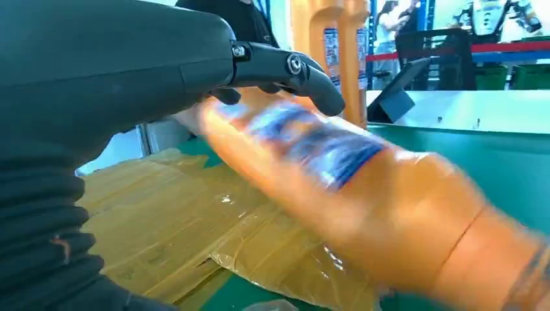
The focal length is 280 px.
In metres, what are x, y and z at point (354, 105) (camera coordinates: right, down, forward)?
(0.128, -0.087, 0.472)

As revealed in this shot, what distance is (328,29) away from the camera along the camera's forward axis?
15.89 inches

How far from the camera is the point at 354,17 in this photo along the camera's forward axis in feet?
1.401

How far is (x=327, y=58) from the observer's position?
41.0 cm

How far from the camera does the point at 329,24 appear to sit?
403 mm

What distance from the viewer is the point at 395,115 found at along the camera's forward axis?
62.3 cm

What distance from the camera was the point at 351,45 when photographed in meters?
0.437

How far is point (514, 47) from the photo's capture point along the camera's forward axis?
167.6 centimetres

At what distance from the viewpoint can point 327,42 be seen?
406 mm

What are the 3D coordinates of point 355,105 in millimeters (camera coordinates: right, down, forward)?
(130, -88, 472)
